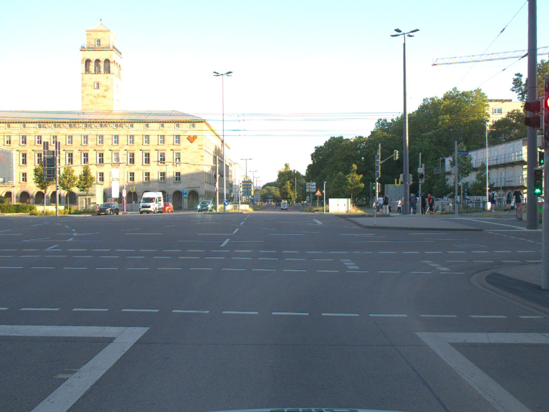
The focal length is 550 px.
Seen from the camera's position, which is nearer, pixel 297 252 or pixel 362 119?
pixel 297 252

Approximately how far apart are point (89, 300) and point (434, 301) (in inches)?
211

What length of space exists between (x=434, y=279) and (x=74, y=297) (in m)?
6.81

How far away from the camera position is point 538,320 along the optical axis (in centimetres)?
742

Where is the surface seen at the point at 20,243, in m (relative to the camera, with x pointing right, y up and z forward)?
(-8.53, -1.21, 18.78)

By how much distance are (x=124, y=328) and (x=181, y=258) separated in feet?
25.1

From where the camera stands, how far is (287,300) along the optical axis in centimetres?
857

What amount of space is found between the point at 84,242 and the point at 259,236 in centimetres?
645

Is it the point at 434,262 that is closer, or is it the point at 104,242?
the point at 434,262

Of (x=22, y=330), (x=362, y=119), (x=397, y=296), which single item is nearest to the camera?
(x=22, y=330)

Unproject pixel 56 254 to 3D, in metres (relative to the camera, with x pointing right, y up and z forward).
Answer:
(-6.00, -1.26, 15.32)

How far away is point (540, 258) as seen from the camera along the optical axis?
47.8ft

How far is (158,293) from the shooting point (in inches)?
359

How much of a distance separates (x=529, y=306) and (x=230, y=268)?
6232 mm

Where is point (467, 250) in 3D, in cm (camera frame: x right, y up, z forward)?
(570, -126, 1624)

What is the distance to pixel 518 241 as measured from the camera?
61.8 feet

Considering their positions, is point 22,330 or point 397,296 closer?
point 22,330

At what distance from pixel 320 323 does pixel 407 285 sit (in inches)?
144

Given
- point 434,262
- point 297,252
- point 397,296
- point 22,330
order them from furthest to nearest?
1. point 297,252
2. point 434,262
3. point 397,296
4. point 22,330

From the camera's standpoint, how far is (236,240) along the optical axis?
1991cm

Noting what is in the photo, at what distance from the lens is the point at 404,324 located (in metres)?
7.07

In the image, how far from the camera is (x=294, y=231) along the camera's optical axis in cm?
2424

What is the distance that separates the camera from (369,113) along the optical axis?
119 feet
